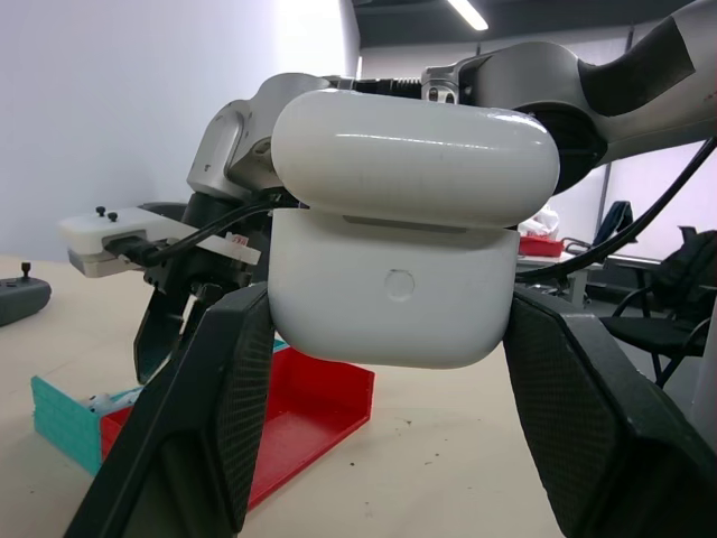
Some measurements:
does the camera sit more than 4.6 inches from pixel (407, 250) No
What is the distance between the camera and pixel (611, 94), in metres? Its depth is about 0.271 metres.
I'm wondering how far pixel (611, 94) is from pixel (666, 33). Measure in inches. ~1.6 inches
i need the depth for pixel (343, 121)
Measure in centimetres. Estimated at 7.6 centimetres.
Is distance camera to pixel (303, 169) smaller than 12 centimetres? Yes
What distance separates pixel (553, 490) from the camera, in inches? Around 2.9 inches.
